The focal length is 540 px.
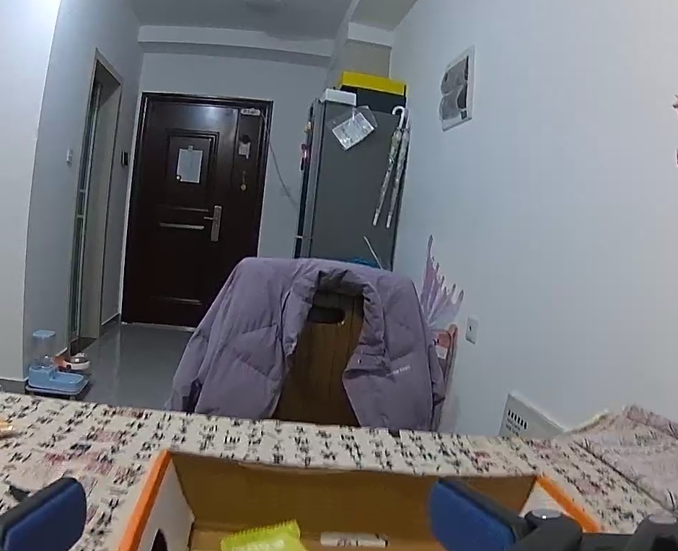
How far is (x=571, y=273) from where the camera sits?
54.82 inches

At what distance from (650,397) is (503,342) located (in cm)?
73.7

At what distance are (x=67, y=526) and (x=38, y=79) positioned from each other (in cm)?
282.1

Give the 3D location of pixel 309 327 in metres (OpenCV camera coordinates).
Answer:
(-0.068, 0.122, 1.256)

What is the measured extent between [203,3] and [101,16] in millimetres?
926

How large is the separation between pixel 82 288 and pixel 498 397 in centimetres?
297.6

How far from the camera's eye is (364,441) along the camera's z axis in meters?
0.649

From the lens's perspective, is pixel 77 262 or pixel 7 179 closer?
pixel 7 179

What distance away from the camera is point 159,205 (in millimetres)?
4508

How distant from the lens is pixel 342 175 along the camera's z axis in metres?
3.098

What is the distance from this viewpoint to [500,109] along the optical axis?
1.908 metres

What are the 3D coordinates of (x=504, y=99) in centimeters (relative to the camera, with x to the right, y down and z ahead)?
(62.6, -66.1, 188.0)

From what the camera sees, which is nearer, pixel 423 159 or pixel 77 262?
pixel 423 159

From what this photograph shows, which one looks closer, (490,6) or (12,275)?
(490,6)

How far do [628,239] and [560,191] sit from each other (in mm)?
361

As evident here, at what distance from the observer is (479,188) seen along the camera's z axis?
6.829 feet

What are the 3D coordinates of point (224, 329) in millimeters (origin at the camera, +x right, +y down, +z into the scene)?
(-256, 121, 1192)

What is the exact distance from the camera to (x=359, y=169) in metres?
3.105

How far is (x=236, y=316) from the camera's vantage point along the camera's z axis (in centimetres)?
119.8

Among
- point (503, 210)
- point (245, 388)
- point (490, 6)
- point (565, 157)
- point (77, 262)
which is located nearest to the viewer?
point (245, 388)

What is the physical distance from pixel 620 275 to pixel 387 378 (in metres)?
0.623

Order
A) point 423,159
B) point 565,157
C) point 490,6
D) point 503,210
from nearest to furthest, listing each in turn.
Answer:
1. point 565,157
2. point 503,210
3. point 490,6
4. point 423,159

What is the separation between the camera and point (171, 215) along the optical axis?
14.877 feet
